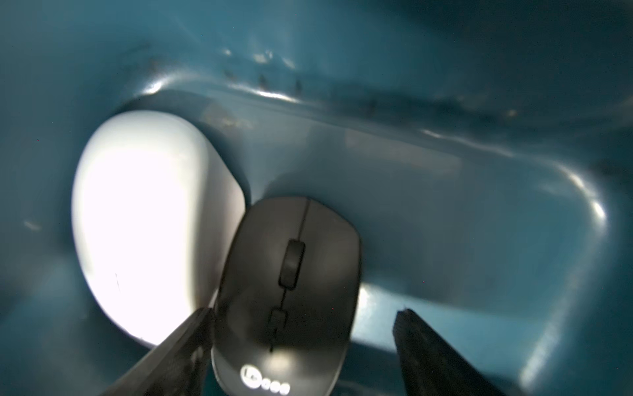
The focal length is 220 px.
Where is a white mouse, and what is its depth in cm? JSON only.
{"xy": [159, 207], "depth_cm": 8.0}
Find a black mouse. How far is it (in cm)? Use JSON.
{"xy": [291, 277], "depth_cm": 8.5}
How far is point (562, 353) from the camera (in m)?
0.099
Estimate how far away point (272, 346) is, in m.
0.087
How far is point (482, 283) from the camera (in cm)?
10.1
